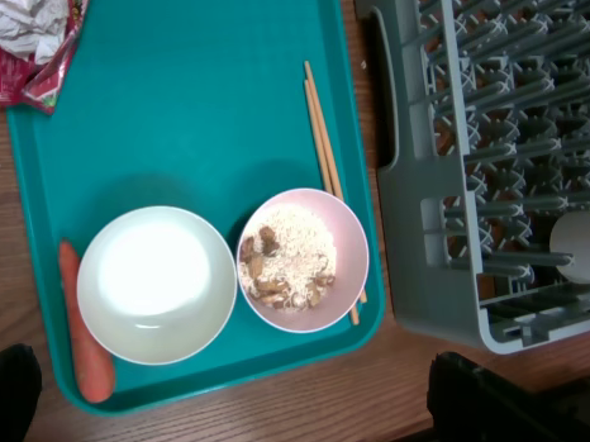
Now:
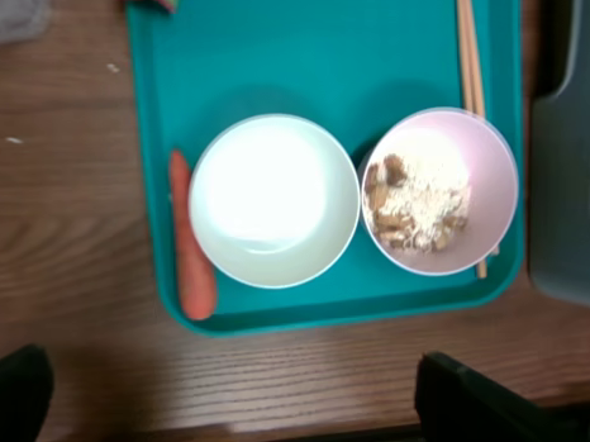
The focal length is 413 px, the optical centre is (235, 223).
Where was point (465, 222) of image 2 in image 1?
[333, 279]
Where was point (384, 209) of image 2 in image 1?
[261, 277]
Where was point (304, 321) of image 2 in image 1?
[202, 387]
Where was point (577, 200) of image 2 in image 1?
[417, 253]
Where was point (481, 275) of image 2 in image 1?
[355, 322]
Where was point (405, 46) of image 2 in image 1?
[268, 131]
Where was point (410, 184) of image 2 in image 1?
[282, 252]
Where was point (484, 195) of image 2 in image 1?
[344, 256]
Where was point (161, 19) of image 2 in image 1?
[42, 120]
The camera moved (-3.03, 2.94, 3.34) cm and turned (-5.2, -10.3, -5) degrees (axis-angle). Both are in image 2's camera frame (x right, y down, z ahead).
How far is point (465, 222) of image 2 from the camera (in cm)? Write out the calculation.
Match in image 1: (333, 279)
Lens distortion: small
Corrected for the turn = (333, 279) rotated by (5.2, 10.3, 5) degrees = (410, 255)
Parallax in x = 410 − 465 = -55 px
Pixels from centre = 410 − 235 = 175 px
Depth = (focal length × move right − pixels from centre × move ahead) / parallax = (413 × (-3.03) − 175 × 3.34) / (-55) = (-1251.39 − 584.5) / (-55) = -1835.89 / (-55) = 33.4 cm
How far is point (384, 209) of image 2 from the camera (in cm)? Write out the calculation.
Match in image 1: (261, 277)
Lens distortion: small
Corrected for the turn = (261, 277) rotated by (5.2, 10.3, 5) degrees = (333, 245)
Parallax in x = 333 − 384 = -51 px
Pixels from centre = 333 − 235 = 98 px
Depth = (focal length × move right − pixels from centre × move ahead) / parallax = (413 × (-3.03) − 98 × 3.34) / (-51) = (-1251.39 − 327.32) / (-51) = -1578.71 / (-51) = 31.0 cm
